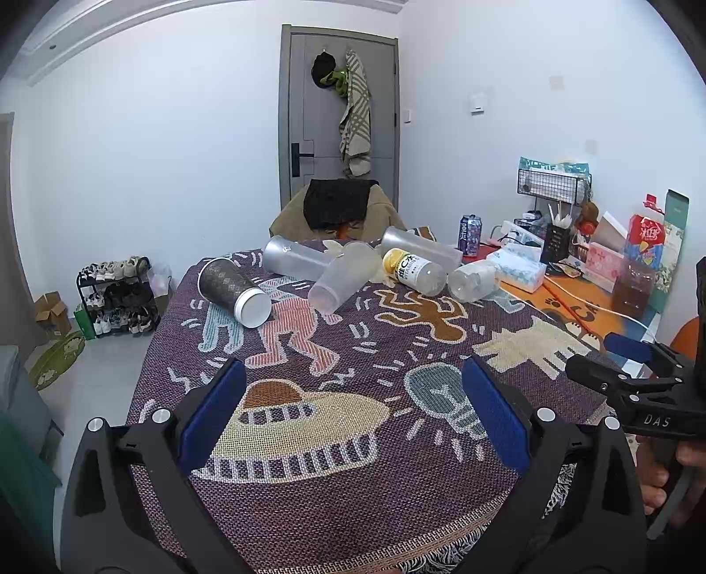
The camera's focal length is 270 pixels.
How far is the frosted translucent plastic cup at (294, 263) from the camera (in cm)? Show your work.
Real size ~ 7.0 cm
Endpoints: (290, 276), (301, 244)
Apparent size = sqrt((301 - 290)**2 + (276 - 244)**2) = 34 px
Depth = focal length * real size / apparent size = 270 * 7.0 / 34 = 55.6 cm
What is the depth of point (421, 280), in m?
0.49
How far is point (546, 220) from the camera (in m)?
0.75
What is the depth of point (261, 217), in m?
1.78
